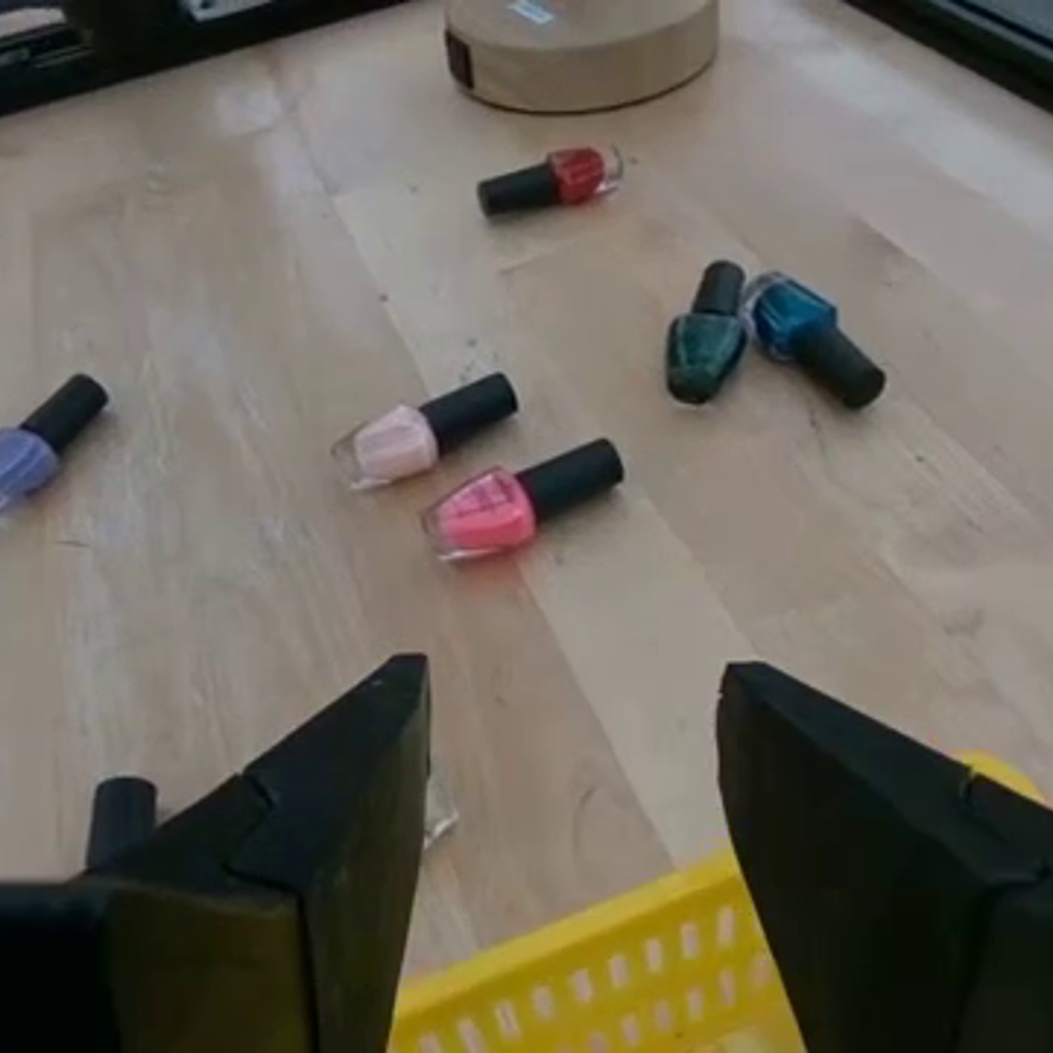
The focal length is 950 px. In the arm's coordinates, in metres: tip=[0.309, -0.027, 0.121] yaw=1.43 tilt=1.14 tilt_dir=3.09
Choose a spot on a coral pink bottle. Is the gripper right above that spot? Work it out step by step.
Coral pink bottle: at (487, 522)
Going straight down, the gripper lands at: (609, 917)
Gap right in the image ~ -0.027 m
Gap up in the image ~ 0.131 m
Image right, in the arm's axes = (cos(yaw), sin(yaw)) = (cos(1.43), sin(1.43)) = (0.140, 0.990)
Image up, in the arm's axes = (-sin(yaw), cos(yaw)) = (-0.990, 0.140)
Move = gap right * image right + gap up * image up = -0.027 * (0.140, 0.990) + 0.131 * (-0.990, 0.140) = (-0.133, -0.008) m
Goal = tip + move = (0.309, -0.027) + (-0.133, -0.008) = (0.176, -0.035) m
Distance to move = sqrt((-0.133)**2 + (-0.008)**2) = 0.133 m
Lined up (within 0.02 m)? 0.133 >= 0.02, so no
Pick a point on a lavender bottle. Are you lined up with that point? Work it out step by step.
Lavender bottle: at (19, 463)
Going straight down, the gripper lands at: (609, 917)
Gap right in the image ~ -0.185 m
Gap up in the image ~ 0.175 m
Image right, in the arm's axes = (cos(yaw), sin(yaw)) = (cos(1.43), sin(1.43)) = (0.140, 0.990)
Image up, in the arm's axes = (-sin(yaw), cos(yaw)) = (-0.990, 0.140)
Move = gap right * image right + gap up * image up = -0.185 * (0.140, 0.990) + 0.175 * (-0.990, 0.140) = (-0.199, -0.159) m
Goal = tip + move = (0.309, -0.027) + (-0.199, -0.159) = (0.110, -0.186) m
Distance to move = sqrt((-0.199)**2 + (-0.159)**2) = 0.255 m
Lined up (within 0.02 m)? 0.255 >= 0.02, so no
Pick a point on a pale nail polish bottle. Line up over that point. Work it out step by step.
Pale nail polish bottle: at (408, 437)
Going straight down, the gripper lands at: (609, 917)
Gap right in the image ~ -0.051 m
Gap up in the image ~ 0.168 m
Image right, in the arm's axes = (cos(yaw), sin(yaw)) = (cos(1.43), sin(1.43)) = (0.140, 0.990)
Image up, in the arm's axes = (-sin(yaw), cos(yaw)) = (-0.990, 0.140)
Move = gap right * image right + gap up * image up = -0.051 * (0.140, 0.990) + 0.168 * (-0.990, 0.140) = (-0.173, -0.027) m
Goal = tip + move = (0.309, -0.027) + (-0.173, -0.027) = (0.136, -0.054) m
Distance to move = sqrt((-0.173)**2 + (-0.027)**2) = 0.175 m
Lined up to begin with (within 0.02 m)? 0.175 >= 0.02, so no
